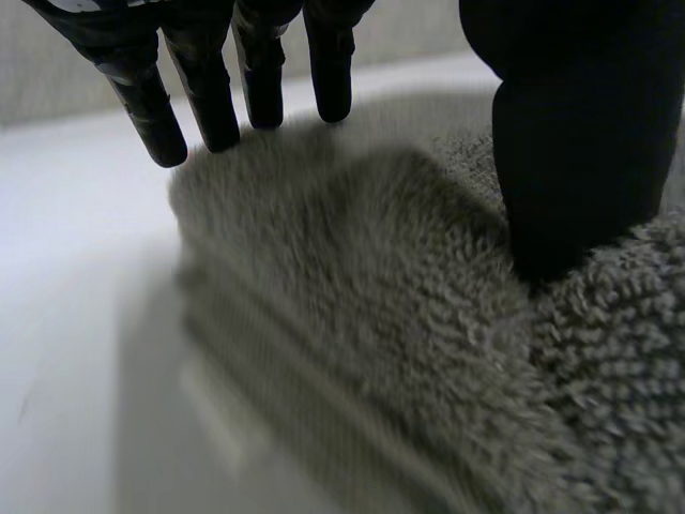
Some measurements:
how far away is pixel (437, 57) from the camera in this shot
Answer in a sentence. Its depth is about 73.4 centimetres.
how far away is pixel (442, 35) from the camera in this shot
Answer in a sentence. Its depth is about 72.3 centimetres.
how far away is pixel (23, 118) from the camera in this shot
Answer in a sentence. Its depth is about 51.1 centimetres.
how far away is pixel (412, 45) from the camera in this shot
Answer in a sentence. Its depth is about 70.5 centimetres.
